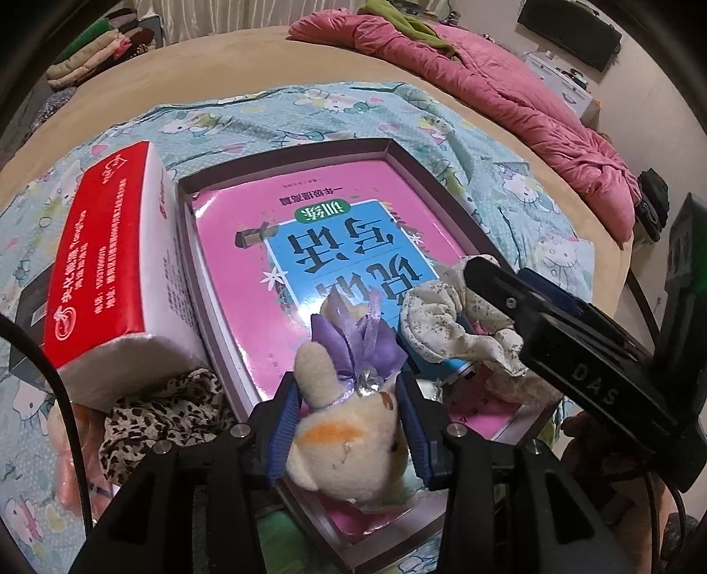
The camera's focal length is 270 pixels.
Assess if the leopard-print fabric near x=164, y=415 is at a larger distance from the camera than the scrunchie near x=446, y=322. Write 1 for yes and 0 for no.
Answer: 0
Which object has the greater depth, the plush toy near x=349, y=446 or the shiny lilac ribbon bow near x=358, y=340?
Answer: The shiny lilac ribbon bow
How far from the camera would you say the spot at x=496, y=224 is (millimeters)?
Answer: About 266 mm
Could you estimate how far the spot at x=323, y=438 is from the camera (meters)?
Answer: About 0.089 m
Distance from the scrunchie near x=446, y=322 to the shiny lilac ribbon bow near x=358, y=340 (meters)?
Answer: About 0.080 m
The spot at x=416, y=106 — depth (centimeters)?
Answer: About 39.3 cm
